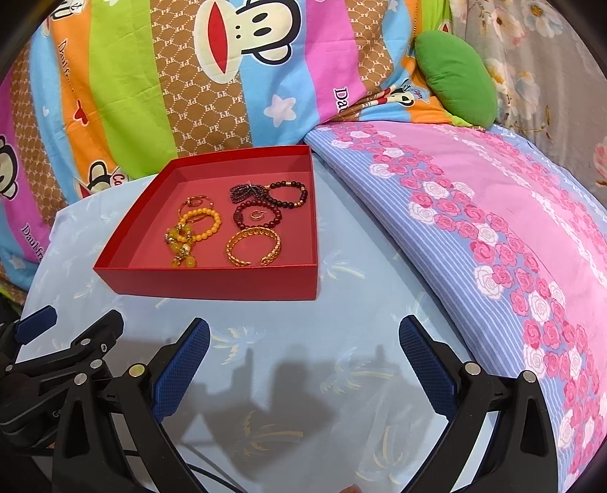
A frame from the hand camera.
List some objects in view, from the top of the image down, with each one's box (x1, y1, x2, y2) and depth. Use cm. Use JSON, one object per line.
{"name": "red box", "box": [94, 145, 318, 300], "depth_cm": 24.8}
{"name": "black bead bracelet", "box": [230, 183, 267, 204], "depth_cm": 32.3}
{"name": "dark red bead bracelet", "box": [233, 200, 282, 230], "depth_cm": 28.4}
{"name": "gold ring", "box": [250, 210, 266, 221], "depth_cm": 29.4}
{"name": "gold bangle", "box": [226, 226, 281, 267], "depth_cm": 23.5}

